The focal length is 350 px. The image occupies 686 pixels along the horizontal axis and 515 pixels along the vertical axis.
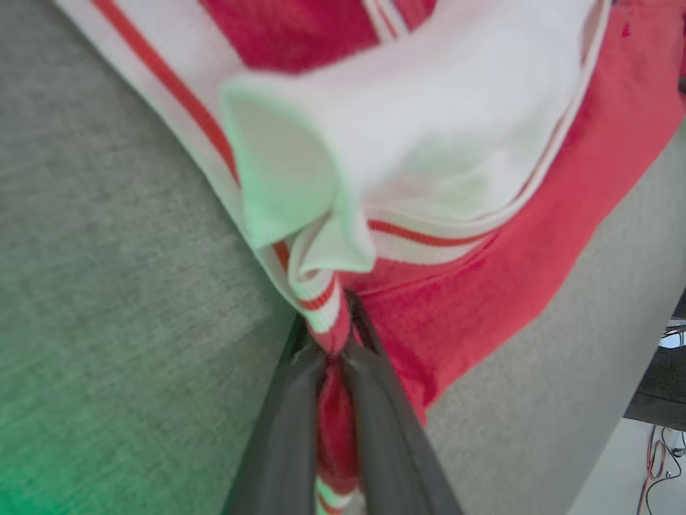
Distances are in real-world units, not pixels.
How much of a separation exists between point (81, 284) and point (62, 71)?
3.4 centimetres

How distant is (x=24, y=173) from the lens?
5.2 cm

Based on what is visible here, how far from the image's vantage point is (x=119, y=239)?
0.059 meters

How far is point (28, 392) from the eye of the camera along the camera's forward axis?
0.054 meters

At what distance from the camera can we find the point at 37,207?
0.053 meters

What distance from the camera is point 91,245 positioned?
5.7 centimetres

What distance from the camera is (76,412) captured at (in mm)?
58

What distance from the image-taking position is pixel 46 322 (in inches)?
2.16

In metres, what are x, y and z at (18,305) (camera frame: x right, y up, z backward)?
(-0.051, -0.008, -0.053)

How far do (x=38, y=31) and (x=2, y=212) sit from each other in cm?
2.9

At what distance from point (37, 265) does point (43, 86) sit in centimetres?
2.8

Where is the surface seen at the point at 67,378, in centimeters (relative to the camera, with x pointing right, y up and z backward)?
(-4.5, -2.0, -5.7)

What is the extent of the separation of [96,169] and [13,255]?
1.8cm

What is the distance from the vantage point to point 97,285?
0.058 meters

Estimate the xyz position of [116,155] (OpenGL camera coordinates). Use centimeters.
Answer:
(-3.8, 1.7, -5.8)

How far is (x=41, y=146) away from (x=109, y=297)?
0.026 metres

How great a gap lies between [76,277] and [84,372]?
1.6cm

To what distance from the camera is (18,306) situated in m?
0.053
